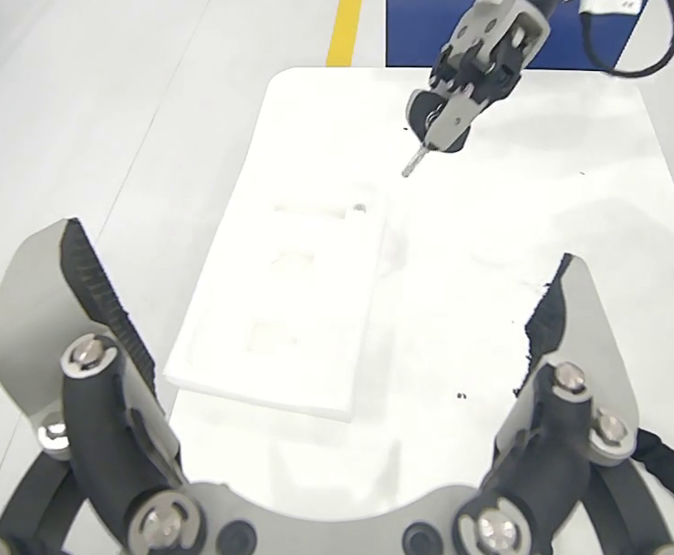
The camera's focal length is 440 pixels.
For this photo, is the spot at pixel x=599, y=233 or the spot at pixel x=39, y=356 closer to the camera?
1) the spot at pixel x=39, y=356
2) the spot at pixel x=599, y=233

1

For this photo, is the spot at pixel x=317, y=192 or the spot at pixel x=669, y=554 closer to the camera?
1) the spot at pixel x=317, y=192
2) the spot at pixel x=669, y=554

2

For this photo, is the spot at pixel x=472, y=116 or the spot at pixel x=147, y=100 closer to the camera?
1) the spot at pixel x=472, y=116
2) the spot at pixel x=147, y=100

1

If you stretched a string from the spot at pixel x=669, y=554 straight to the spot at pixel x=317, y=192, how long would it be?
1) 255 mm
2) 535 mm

2

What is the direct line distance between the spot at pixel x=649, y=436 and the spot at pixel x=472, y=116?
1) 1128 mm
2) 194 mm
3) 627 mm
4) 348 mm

4

